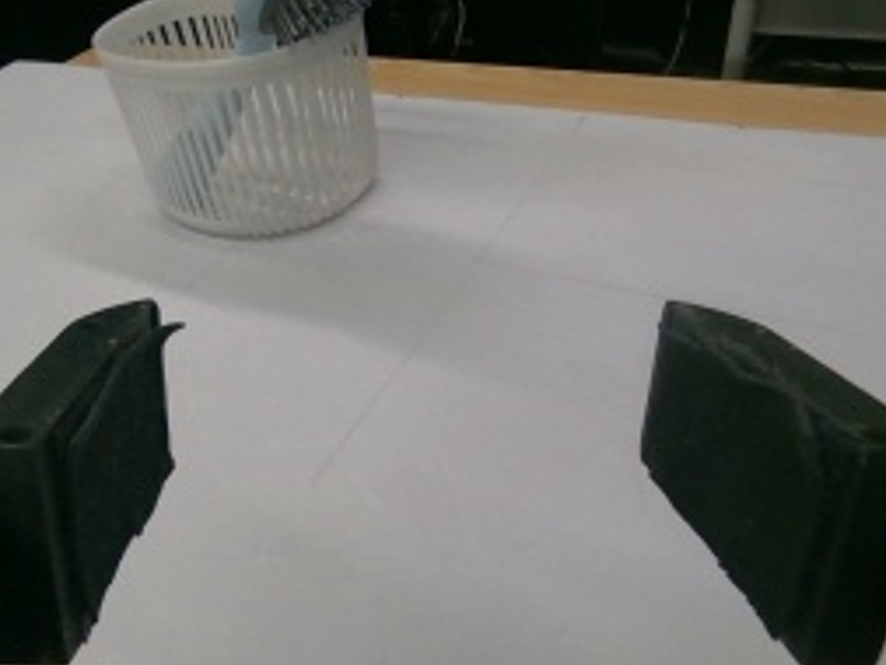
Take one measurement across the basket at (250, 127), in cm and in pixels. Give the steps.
Real span ≈ 16.0 cm
Edge pixels: (135, 8), (360, 198)
Span in pixels = √((360 - 135)² + (198 - 8)²) = 294 px
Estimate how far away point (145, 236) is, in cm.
40.1
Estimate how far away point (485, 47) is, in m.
1.924
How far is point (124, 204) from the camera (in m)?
0.432
